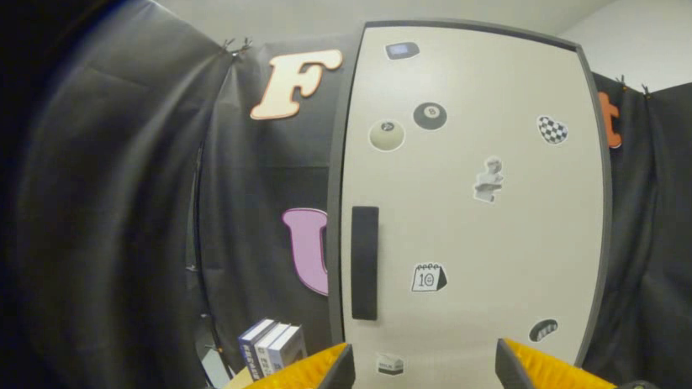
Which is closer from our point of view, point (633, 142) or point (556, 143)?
point (556, 143)

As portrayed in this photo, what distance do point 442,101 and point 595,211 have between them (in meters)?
0.266

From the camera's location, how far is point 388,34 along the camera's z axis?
0.360m

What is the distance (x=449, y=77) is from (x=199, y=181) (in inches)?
33.12

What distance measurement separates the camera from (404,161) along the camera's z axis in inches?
12.98

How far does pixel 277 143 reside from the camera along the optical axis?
863 mm

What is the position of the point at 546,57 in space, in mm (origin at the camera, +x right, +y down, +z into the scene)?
(271, -264, 291)

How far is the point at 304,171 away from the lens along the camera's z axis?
835 millimetres

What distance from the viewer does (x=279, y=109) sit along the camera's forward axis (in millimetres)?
867

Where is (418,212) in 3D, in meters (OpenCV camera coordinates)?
(0.085, 0.023, 0.319)

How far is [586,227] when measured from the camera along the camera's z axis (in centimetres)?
25.3

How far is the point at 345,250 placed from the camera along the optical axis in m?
0.339

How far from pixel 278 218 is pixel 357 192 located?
1.789 feet

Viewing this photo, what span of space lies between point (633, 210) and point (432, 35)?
91.9 centimetres

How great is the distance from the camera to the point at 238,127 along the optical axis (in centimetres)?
88.8

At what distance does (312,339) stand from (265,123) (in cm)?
81.2

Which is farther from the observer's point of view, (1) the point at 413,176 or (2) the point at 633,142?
(2) the point at 633,142

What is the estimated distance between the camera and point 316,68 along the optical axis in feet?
2.836

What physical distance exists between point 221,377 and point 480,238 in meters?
1.075

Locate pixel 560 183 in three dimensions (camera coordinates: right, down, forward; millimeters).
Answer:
(263, -28, 271)

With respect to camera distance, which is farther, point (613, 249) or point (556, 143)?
point (613, 249)
